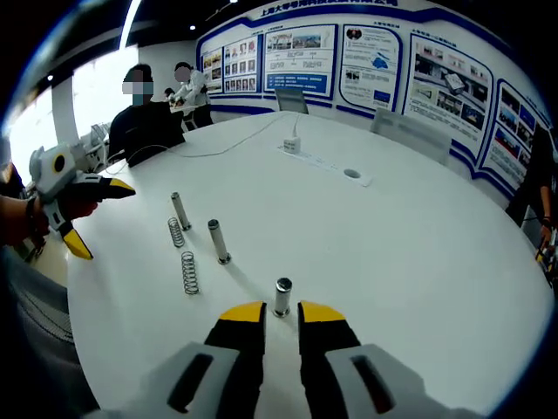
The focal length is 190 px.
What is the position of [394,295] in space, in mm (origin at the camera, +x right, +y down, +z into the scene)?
(130, 92, 169)

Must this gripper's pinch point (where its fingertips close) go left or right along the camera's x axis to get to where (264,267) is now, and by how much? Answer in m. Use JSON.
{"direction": "left", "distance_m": 0.024}

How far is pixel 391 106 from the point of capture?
141.8cm

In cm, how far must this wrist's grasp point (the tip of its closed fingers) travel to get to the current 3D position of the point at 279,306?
2.5

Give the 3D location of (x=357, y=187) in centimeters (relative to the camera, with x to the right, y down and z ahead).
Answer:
(14.9, -5.7, 34.3)

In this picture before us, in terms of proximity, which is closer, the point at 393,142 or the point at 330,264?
the point at 330,264

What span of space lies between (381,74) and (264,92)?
179.2 centimetres

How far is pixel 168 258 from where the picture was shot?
0.196 m

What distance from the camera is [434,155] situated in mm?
625

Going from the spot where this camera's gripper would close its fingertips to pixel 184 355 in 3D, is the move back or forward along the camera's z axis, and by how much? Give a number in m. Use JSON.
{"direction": "back", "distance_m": 0.082}

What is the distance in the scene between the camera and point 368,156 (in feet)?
1.620

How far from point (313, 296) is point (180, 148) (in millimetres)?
573

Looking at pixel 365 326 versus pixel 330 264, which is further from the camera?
pixel 330 264

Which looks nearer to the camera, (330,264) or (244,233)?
(330,264)

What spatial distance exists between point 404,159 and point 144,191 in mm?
789

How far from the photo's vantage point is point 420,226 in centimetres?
26.1

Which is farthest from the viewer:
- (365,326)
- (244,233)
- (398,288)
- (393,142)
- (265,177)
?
(393,142)

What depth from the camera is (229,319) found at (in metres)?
0.077

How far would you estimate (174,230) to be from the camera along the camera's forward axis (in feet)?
0.745

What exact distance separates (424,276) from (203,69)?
4.949 meters

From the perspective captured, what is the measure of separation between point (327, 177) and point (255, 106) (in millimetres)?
2961

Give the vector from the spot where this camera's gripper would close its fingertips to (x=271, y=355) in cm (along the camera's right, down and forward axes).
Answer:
(-1.4, 6.0, 0.0)

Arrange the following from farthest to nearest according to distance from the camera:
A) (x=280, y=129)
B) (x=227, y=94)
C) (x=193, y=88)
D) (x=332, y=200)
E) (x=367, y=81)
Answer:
(x=227, y=94), (x=193, y=88), (x=367, y=81), (x=280, y=129), (x=332, y=200)

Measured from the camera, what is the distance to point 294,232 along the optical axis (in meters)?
0.243

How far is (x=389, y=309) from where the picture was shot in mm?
157

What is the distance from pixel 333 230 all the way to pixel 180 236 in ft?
0.694

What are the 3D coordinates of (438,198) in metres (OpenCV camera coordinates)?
(0.399, -0.044, 0.345)
